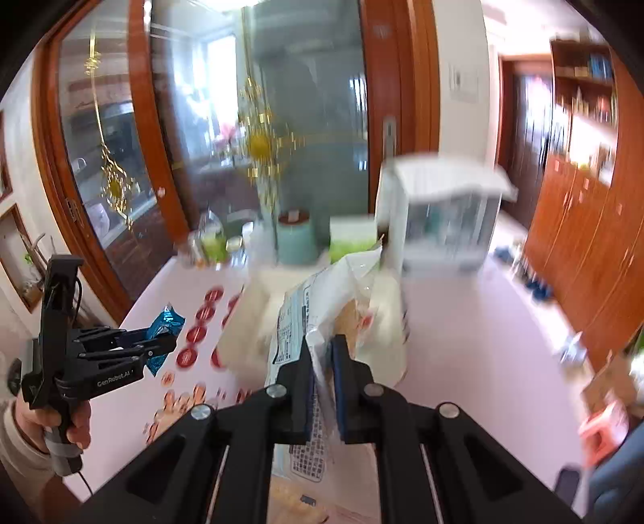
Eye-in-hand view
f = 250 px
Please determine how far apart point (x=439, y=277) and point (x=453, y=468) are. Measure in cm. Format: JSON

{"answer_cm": 61.9}

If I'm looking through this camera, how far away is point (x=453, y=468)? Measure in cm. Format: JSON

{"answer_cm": 4.2}

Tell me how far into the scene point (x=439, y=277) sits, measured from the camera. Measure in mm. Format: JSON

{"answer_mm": 595}

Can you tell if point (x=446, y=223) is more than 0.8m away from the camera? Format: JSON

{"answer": false}

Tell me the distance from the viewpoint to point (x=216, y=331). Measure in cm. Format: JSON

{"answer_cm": 52.5}

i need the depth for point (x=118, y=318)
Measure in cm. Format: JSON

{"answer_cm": 109.0}

